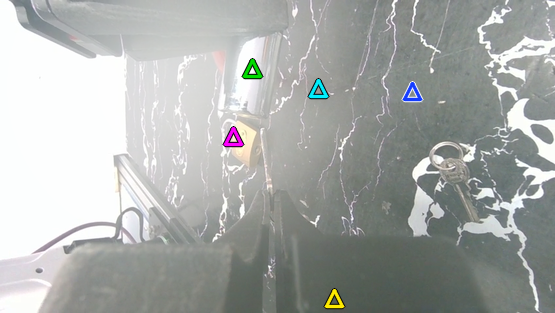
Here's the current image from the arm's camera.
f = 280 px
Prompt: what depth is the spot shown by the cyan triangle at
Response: The distance between the lens and the spot shown by the cyan triangle is 20.6cm.

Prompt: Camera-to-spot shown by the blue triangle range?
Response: The camera is separated from the spot shown by the blue triangle by 15.8cm.

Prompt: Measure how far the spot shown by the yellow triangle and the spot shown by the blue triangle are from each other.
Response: The segment joining the spot shown by the yellow triangle and the spot shown by the blue triangle has a length of 15.5cm.

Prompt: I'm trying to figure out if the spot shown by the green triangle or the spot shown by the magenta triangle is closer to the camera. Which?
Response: When the spot shown by the green triangle and the spot shown by the magenta triangle are compared by distance to the camera, the closer is the spot shown by the green triangle.

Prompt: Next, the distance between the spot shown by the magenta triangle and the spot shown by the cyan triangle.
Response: The direct distance between the spot shown by the magenta triangle and the spot shown by the cyan triangle works out to 12.1cm.

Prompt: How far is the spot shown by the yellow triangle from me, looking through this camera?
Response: The camera sees the spot shown by the yellow triangle at a depth of 3.0cm.

